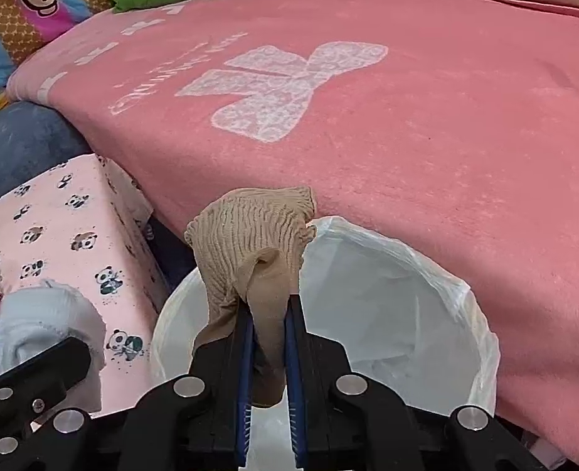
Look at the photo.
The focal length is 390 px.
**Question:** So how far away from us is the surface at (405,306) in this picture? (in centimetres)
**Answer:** 33.4 centimetres

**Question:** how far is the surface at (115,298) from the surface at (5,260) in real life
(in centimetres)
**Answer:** 20.4 centimetres

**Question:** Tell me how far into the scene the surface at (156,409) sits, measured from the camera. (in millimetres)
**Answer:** 72 millimetres

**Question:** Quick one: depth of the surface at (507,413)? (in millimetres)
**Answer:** 295 millimetres

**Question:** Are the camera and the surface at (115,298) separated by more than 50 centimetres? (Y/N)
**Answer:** N

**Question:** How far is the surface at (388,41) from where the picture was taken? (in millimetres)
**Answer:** 521 millimetres

